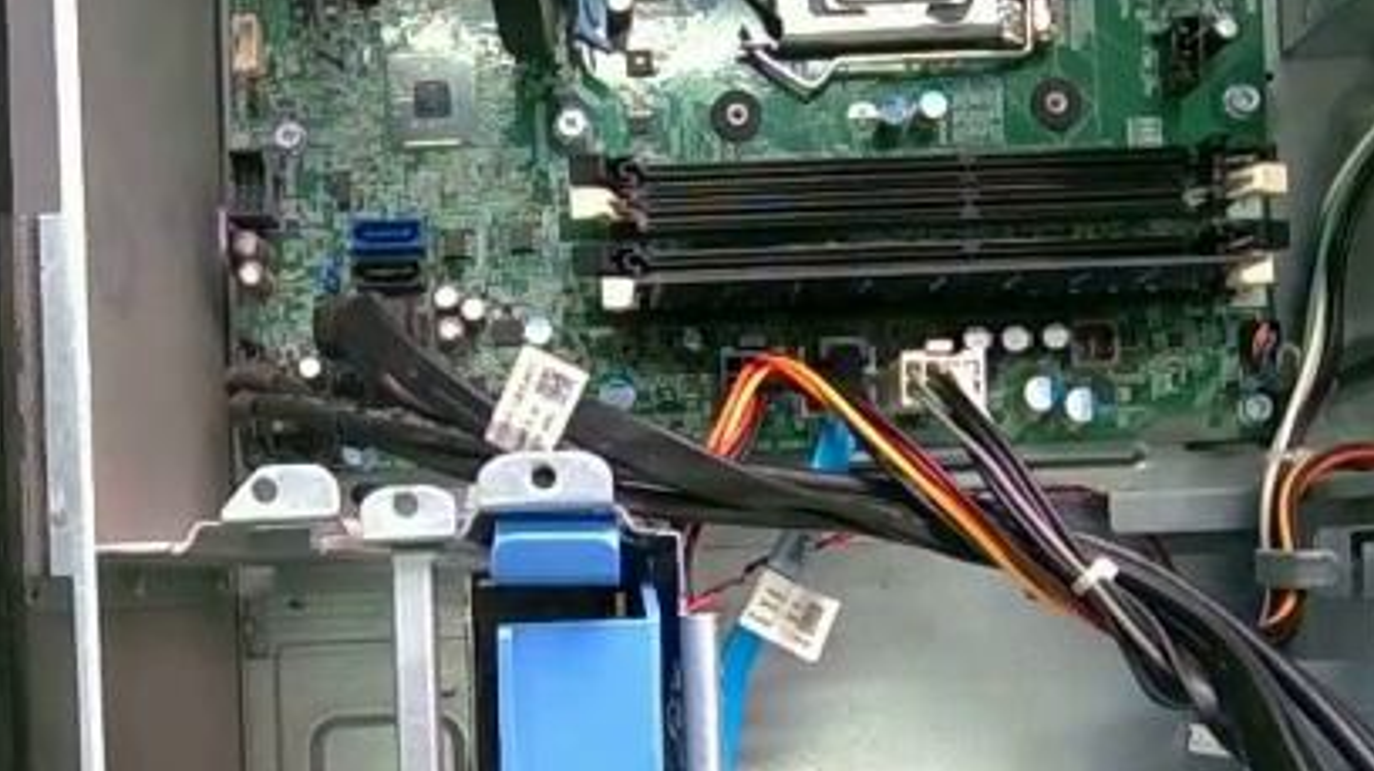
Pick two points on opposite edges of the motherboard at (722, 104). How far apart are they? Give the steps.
Real size ≈ 24.4 cm
Edges: (230, 104), (1267, 104)
Size in the image = 1267 − 230 = 1037 px
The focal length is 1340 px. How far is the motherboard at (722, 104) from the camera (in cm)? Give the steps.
Distance = focal length × real size / size in the image = 1340 × 24.4 / 1037 = 31.5 cm
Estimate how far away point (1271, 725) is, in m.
0.228
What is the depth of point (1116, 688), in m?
0.330
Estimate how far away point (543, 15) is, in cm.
26.6
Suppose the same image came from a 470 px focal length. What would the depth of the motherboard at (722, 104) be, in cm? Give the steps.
Distance = focal length × real size / size in the image = 470 × 24.4 / 1037 = 11.1 cm
